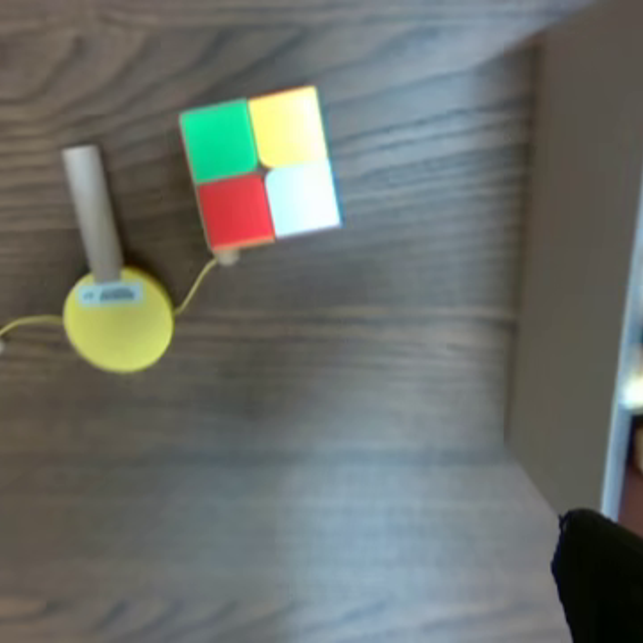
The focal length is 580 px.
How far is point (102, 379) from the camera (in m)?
0.28
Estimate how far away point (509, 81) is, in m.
0.24
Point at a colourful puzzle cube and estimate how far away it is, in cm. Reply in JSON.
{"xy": [252, 136], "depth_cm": 20.2}
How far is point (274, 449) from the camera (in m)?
0.29
